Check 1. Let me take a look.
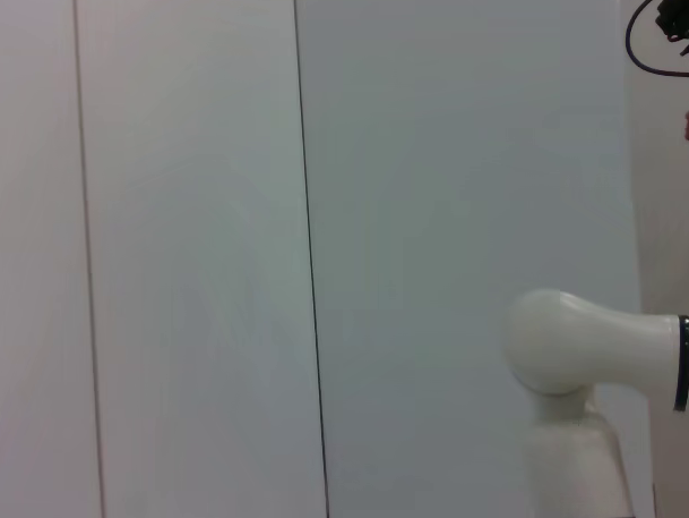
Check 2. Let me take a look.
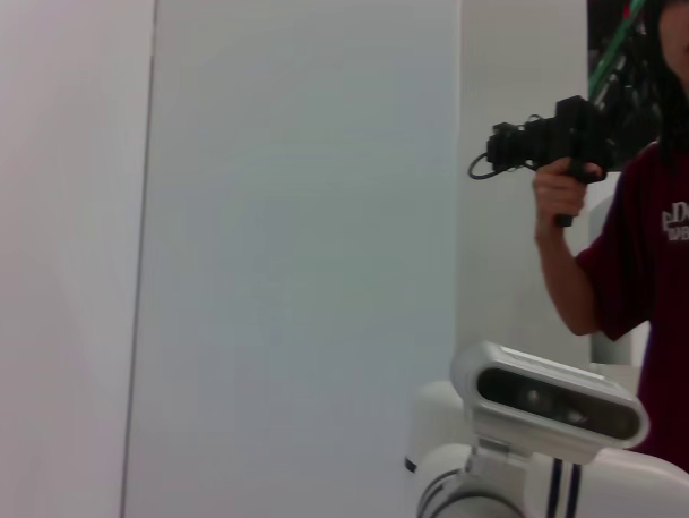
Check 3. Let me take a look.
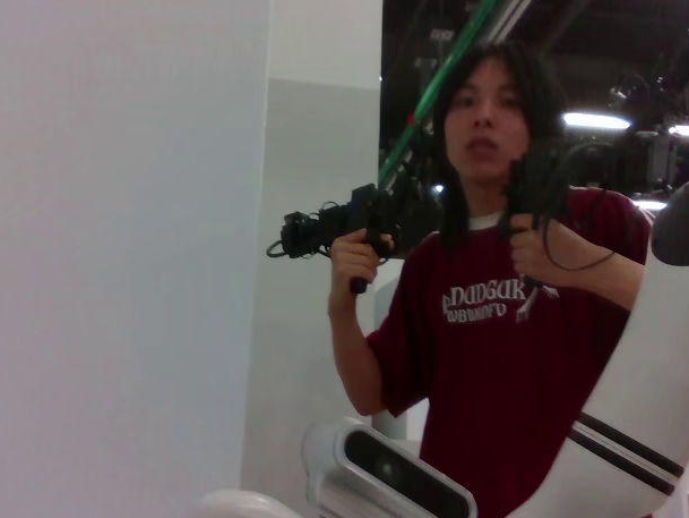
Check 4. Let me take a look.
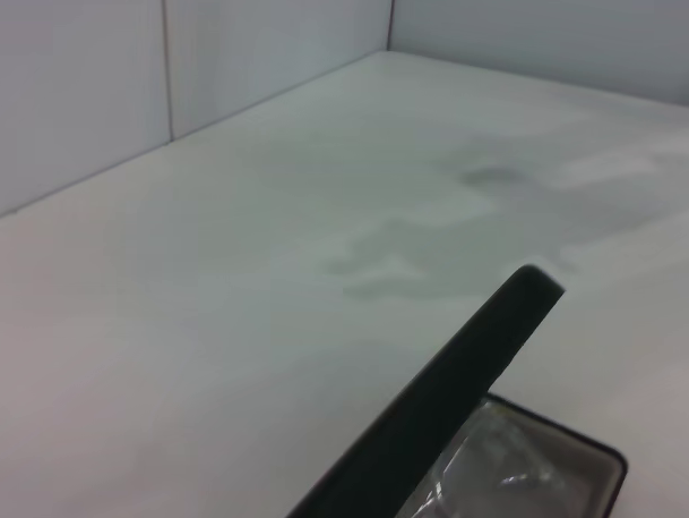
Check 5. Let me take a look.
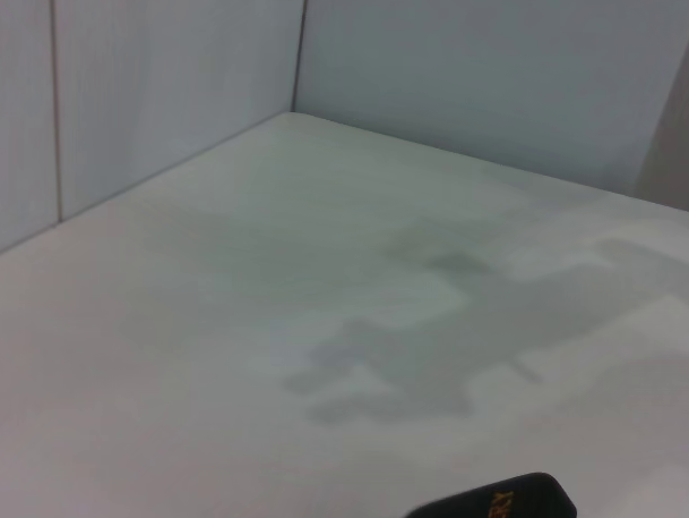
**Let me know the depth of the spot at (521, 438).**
It's roughly 0.352 meters from the lens.

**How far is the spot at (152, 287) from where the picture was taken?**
Roughly 0.421 meters from the viewpoint.

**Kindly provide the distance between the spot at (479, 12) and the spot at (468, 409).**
About 0.467 meters, straight-line.

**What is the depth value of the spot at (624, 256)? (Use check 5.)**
About 0.570 meters.

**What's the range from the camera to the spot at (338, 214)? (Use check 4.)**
Roughly 0.436 meters from the viewpoint.

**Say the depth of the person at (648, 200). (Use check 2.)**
It's roughly 1.071 meters from the lens.

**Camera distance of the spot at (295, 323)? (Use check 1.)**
Looks like 0.857 meters.

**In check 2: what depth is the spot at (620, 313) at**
That's 1.108 meters.

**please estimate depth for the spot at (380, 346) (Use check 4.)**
Somewhere near 0.324 meters.

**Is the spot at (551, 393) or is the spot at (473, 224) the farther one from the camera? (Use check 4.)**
The spot at (473, 224).

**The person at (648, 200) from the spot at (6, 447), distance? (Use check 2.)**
Somewhere around 0.927 meters.

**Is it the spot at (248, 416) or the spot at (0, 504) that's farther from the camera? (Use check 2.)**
It would be the spot at (248, 416).

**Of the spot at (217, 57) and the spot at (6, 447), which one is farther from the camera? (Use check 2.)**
The spot at (217, 57), it's more distant.

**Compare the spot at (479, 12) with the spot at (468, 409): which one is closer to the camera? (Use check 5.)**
The spot at (468, 409) is nearer.

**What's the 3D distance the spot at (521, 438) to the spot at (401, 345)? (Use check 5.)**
Approximately 0.088 meters.

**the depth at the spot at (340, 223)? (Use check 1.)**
Roughly 0.901 meters.

